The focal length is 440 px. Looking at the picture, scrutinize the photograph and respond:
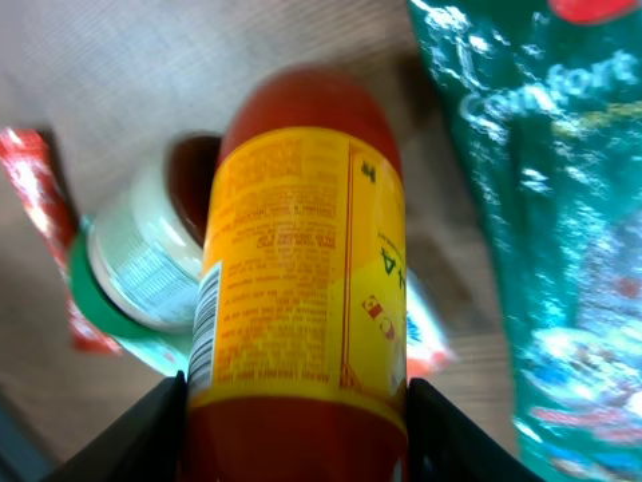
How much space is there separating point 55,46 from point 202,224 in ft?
0.457

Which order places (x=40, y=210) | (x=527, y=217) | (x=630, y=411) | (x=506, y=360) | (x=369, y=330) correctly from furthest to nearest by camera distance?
1. (x=40, y=210)
2. (x=506, y=360)
3. (x=630, y=411)
4. (x=527, y=217)
5. (x=369, y=330)

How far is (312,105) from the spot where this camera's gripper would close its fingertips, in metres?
0.066

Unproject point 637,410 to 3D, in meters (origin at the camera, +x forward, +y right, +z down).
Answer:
(0.172, 0.121, 0.065)

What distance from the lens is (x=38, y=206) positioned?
240 mm

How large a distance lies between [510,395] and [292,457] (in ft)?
0.573

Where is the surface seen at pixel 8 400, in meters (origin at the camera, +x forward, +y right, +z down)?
(0.398, -0.301, 0.154)

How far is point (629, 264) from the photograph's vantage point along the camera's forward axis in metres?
0.151

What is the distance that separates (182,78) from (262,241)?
0.138 m

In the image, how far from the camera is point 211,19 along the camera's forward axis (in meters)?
0.175

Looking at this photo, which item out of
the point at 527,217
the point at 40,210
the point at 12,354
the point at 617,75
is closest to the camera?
the point at 617,75

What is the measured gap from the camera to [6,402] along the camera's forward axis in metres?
0.402

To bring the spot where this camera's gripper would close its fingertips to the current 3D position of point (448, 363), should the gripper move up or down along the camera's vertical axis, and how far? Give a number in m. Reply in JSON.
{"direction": "down", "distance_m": 0.025}

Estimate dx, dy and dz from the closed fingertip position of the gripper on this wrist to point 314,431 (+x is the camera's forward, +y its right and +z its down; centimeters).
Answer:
(-2.4, 0.5, -0.3)

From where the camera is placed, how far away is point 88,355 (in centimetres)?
31.5

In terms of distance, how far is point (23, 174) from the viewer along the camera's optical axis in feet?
0.764

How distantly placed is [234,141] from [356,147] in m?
0.030

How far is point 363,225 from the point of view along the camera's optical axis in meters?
0.091

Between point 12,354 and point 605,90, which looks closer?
point 605,90

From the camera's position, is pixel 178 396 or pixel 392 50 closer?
pixel 178 396

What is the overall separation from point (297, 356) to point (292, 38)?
13.7 cm

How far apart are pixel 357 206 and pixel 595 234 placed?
0.333ft

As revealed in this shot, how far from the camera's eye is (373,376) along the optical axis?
79 millimetres

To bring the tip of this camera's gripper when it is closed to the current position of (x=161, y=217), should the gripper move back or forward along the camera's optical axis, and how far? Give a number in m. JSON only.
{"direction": "forward", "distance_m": 0.054}

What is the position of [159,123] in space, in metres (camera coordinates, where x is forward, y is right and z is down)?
(0.206, -0.078, -0.057)

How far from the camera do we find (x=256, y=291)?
0.082 metres
